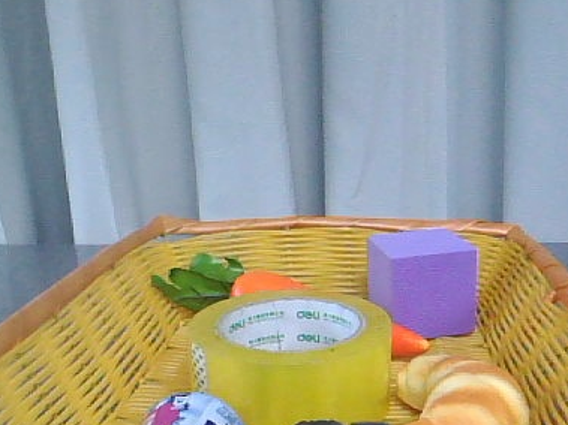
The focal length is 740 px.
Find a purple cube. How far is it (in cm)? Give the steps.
Position in the image: (421, 270)
Endpoints: (369, 282), (477, 282)
Span in pixels = 477 - 369 = 108 px
Actual span ≈ 7.3 cm
Distance from the camera = focal length * actual span / span in pixels = 740 * 7.3 / 108 = 50.0 cm
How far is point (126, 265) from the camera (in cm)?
47.6
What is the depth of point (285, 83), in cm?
71.5
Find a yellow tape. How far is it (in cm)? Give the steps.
Position in the image: (288, 358)
Endpoints: (195, 371), (387, 371)
Span in pixels = 387 - 195 = 192 px
Actual span ≈ 9.7 cm
Distance from the camera = focal length * actual span / span in pixels = 740 * 9.7 / 192 = 37.4 cm
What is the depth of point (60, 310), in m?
0.382
